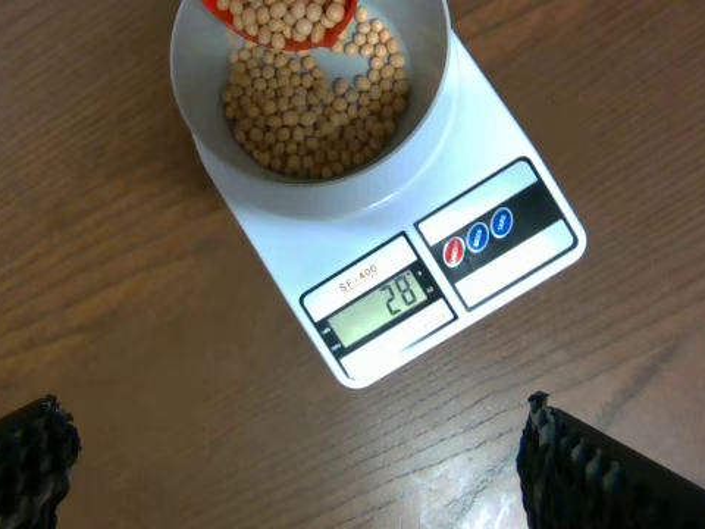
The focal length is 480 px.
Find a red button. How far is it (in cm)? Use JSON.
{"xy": [454, 249], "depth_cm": 25.2}
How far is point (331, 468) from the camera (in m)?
0.275
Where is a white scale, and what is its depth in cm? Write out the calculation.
Location: (392, 272)
Edge pixels: (270, 271), (515, 122)
Size in pixels = sqrt((515 - 270)**2 + (271 - 122)**2) = 287 px
Real size ~ 15.0 cm
Distance from the camera = focal length * real size / size in pixels = 480 * 15.0 / 287 = 25.1 cm
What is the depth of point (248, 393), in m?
0.283
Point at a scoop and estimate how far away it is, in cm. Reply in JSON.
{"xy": [294, 46], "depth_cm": 18.3}
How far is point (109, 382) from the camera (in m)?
0.296
